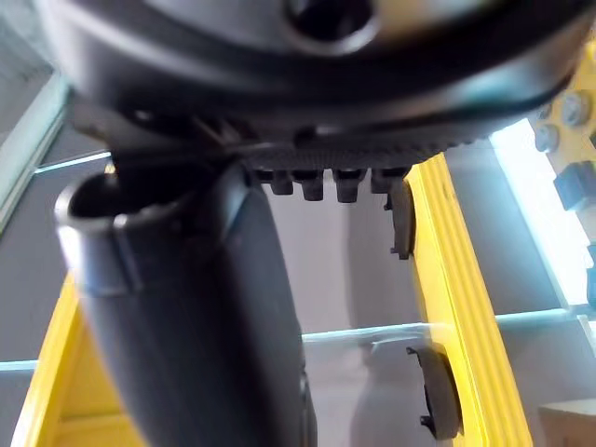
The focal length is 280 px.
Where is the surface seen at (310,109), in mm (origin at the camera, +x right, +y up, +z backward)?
(1, 21, -51)

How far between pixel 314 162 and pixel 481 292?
38.5 cm

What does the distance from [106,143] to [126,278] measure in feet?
0.08

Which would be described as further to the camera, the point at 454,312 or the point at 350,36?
the point at 454,312

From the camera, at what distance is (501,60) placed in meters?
0.04

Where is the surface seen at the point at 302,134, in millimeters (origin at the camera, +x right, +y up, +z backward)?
(0, 19, -57)

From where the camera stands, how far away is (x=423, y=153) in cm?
6.5

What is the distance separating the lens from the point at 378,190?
14.0 centimetres

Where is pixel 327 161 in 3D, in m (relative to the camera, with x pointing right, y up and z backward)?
(0.006, 0.017, -0.072)

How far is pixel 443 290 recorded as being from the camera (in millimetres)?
387

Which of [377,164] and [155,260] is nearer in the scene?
[155,260]

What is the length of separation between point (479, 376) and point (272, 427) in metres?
0.37

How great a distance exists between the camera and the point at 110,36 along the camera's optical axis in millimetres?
43

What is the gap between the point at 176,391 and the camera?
5.1 centimetres

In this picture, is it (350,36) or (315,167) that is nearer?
(350,36)

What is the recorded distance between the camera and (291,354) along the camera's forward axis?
7.3 cm

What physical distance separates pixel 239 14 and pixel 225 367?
6.0 centimetres

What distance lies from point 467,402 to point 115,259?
420 millimetres

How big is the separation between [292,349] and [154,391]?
0.03m

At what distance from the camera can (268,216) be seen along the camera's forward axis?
0.232 ft

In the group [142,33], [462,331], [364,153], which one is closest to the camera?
[142,33]

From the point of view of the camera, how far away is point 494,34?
0.142 ft

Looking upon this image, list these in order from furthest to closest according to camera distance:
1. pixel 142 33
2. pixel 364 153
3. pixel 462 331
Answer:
pixel 462 331 → pixel 364 153 → pixel 142 33
